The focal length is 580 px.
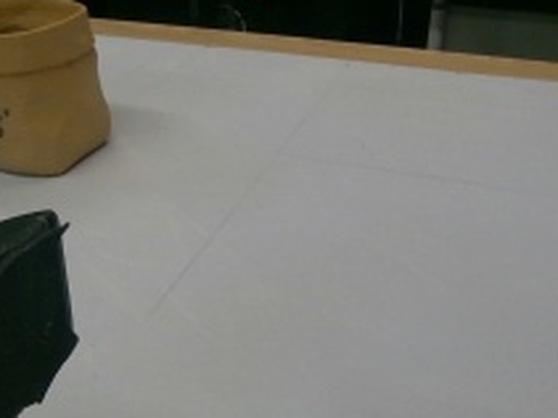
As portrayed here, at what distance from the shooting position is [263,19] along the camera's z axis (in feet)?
6.726

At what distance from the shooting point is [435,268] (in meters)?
0.236

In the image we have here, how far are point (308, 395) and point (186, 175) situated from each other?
0.506 ft

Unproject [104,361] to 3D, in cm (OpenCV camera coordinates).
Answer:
(-6.1, 5.3, 20.2)

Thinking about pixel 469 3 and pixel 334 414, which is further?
pixel 469 3

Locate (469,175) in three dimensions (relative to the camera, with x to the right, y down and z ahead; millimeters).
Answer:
(98, -17, 295)

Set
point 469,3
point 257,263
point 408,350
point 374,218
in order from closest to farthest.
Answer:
point 408,350 → point 257,263 → point 374,218 → point 469,3

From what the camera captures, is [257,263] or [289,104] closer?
[257,263]

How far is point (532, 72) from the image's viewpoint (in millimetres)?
455

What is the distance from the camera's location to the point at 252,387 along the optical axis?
19.0cm

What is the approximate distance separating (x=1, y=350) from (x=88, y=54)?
256 millimetres

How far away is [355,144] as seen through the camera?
0.327 metres

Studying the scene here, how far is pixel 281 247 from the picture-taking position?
0.825 ft

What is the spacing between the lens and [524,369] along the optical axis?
0.191 metres

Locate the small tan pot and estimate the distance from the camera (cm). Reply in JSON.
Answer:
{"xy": [14, 85], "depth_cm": 27.8}

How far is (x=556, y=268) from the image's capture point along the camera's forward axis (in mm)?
233

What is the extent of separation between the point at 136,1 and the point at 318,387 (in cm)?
151.5

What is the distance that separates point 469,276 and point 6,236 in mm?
192
